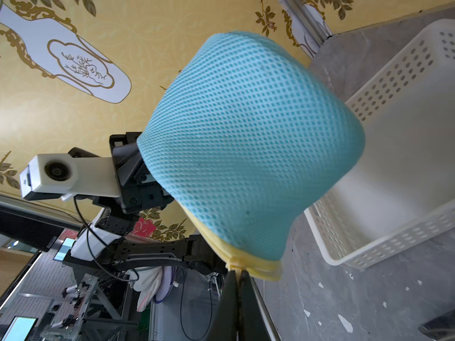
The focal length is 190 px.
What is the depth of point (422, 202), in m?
0.301
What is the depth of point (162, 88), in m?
0.648
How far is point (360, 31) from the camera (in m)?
0.591
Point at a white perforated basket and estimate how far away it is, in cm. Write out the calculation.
Position in the image: (423, 181)
Endpoints: (403, 48), (403, 249)
Span in the image = 249 - 48 = 201 px
Real span ~ 32.4 cm
Distance from the camera = focal length * real span / span in the image = 190 * 32.4 / 201 = 30.6 cm
